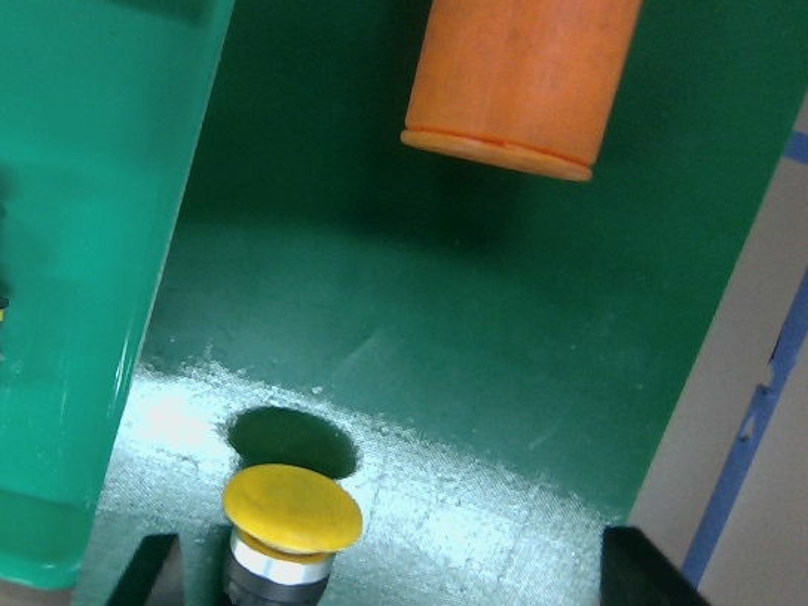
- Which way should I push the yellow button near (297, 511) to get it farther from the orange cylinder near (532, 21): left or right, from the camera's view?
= left
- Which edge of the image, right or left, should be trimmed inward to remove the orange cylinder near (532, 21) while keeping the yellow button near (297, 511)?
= right
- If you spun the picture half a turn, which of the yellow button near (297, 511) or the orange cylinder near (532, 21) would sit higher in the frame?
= the yellow button
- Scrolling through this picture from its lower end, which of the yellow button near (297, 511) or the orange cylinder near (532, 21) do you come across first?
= the yellow button
